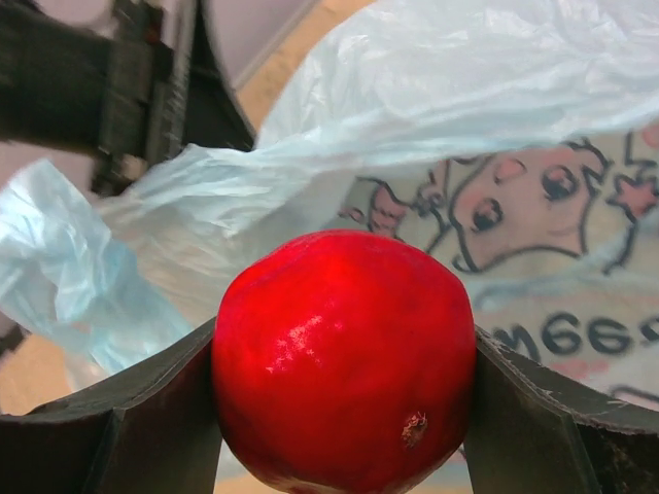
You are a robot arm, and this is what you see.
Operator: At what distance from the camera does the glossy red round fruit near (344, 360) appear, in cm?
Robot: I'd estimate 8.8 cm.
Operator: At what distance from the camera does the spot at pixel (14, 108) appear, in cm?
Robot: I'd estimate 18.7 cm.
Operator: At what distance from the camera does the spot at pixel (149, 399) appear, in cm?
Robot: I'd estimate 8.0 cm.
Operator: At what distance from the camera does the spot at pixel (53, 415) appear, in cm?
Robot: I'd estimate 6.4 cm.
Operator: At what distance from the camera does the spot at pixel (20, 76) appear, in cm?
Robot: I'd estimate 18.4 cm.
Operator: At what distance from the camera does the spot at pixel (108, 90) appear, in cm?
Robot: I'd estimate 18.9 cm.
